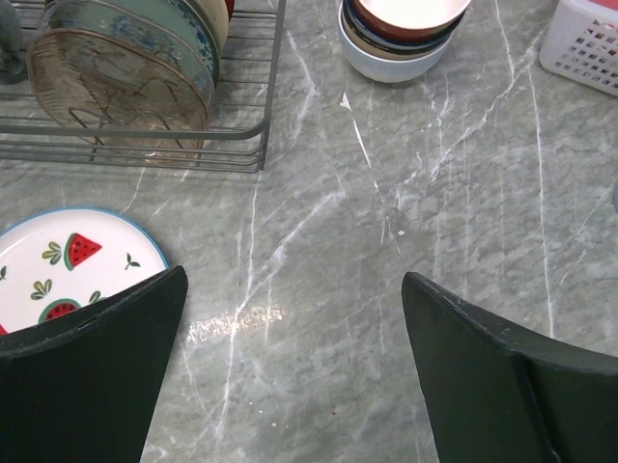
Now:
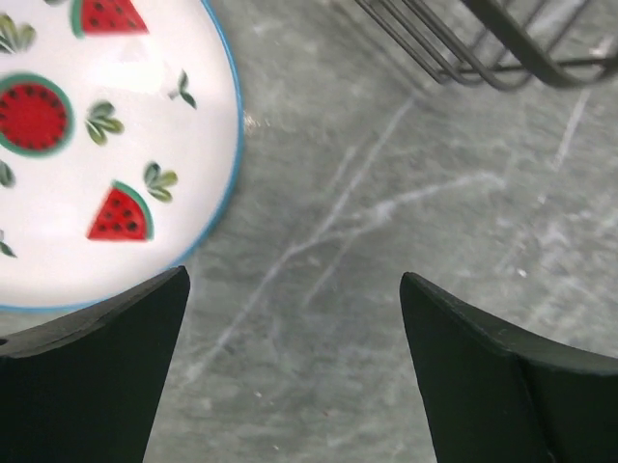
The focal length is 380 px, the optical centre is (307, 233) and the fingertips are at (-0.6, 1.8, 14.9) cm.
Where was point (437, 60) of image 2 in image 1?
[256, 163]
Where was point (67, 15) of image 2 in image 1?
[63, 264]
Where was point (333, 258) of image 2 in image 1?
[267, 299]
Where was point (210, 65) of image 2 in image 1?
[137, 242]
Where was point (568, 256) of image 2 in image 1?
[424, 203]
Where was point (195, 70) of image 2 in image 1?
[132, 249]
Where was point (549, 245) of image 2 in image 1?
[405, 205]
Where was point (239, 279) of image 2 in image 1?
[216, 347]
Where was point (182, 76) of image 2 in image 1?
[127, 255]
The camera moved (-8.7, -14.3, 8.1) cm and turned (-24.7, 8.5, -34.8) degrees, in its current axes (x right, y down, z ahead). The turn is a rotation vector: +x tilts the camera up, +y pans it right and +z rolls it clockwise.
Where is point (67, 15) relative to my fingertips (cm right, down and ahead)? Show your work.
Same point in image 1: (63, 264)
Lens distortion: small
With the camera's turn undone = (63, 264) rotated by (24.7, -8.5, 34.8) degrees = (18, -120)
Disparity in y = -120 - 15 = -135 px
Pixels from centre = -120 - 233 = -353 px
Depth = (focal length * move down - pixels from centre * move ahead) / disparity = (380 * (-14.3) - (-353) * 8.1) / (-135) = (-5434 - (-2859.3)) / (-135) = -2574.7 / (-135) = 19.1 cm
Right of the camera ~ -12.3 cm
Down from the camera ~ -11.2 cm
From the fingertips = (right, down, depth) - fingertips = (-12.3, -11.2, 19.1) - (-0.6, 1.8, 14.9) = (-11.7, -13.0, 4.2) cm
Between the fingers? no
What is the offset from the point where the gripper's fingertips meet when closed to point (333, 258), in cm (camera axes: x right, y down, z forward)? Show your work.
Same point in image 1: (267, 299)
Lens distortion: small
With the camera's turn undone = (267, 299) rotated by (24.7, -8.5, 34.8) degrees = (227, 86)
Disparity in y = 86 - 258 = -172 px
Pixels from centre = 86 - 233 = -147 px
Depth = (focal length * move down - pixels from centre * move ahead) / disparity = (380 * (-14.3) - (-147) * 8.1) / (-172) = (-5434 - (-1190.7)) / (-172) = -4243.3 / (-172) = 24.7 cm
Right of the camera = (x - centre x) * depth / focal length = (333 - 307) * 24.7 / 380 = 1.7 cm
Down from the camera = (y - centre y) * depth / focal length = (258 - 233) * 24.7 / 380 = 1.6 cm
From the fingertips = (right, down, depth) - fingertips = (1.7, 1.6, 24.7) - (-0.6, 1.8, 14.9) = (2.3, -0.2, 9.8) cm
Between the fingers? no
